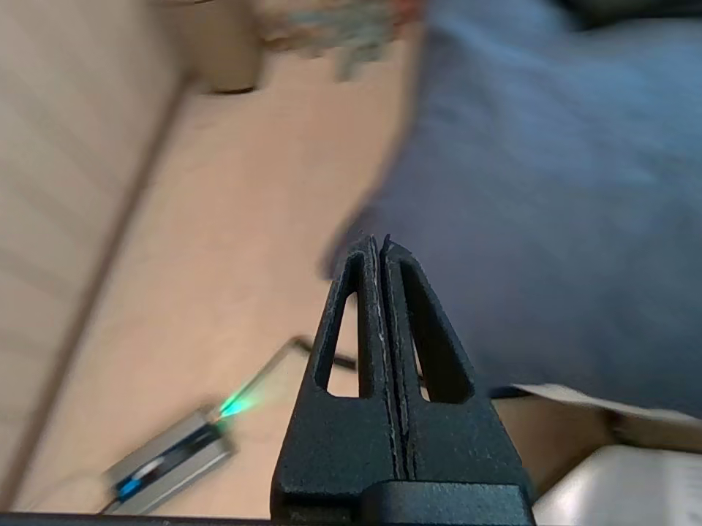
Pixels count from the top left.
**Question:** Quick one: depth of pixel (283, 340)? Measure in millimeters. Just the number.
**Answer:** 1014

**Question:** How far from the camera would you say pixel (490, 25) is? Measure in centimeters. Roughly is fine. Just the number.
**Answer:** 42

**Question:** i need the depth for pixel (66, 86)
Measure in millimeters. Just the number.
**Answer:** 841

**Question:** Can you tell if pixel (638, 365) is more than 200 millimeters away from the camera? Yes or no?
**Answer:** Yes

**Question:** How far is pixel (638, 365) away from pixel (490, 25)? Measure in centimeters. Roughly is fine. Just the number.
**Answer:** 32

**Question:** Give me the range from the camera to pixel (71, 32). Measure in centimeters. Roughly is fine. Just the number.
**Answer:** 82

